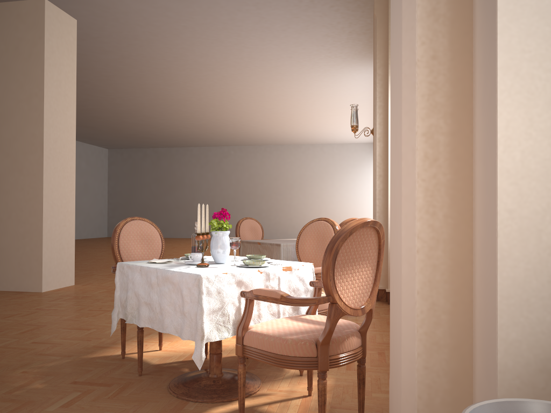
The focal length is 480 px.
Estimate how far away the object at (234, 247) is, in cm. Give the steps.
Opposite edges: (235, 236), (235, 263)
Physical size ≈ 15.2 cm
Apparent size = 263 − 236 = 27 px
Depth = focal length × physical size ÷ apparent size = 480 × 15.2 ÷ 27 = 270.2 cm
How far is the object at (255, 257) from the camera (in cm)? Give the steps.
Opposite edges: (245, 256), (265, 256)
Physical size ≈ 11.8 cm
Apparent size = 265 − 245 = 20 px
Depth = focal length × physical size ÷ apparent size = 480 × 11.8 ÷ 20 = 283.2 cm
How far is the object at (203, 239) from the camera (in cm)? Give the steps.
Opposite edges: (203, 204), (202, 267)
Physical size ≈ 32.1 cm
Apparent size = √((203 − 202)² + (267 − 204)²) = 63 px
Depth = focal length × physical size ÷ apparent size = 480 × 32.1 ÷ 63 = 244.6 cm
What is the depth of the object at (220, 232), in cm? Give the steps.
Opposite edges: (221, 208), (221, 263)
Physical size ≈ 30.0 cm
Apparent size = 263 − 208 = 55 px
Depth = focal length × physical size ÷ apparent size = 480 × 30.0 ÷ 55 = 261.8 cm
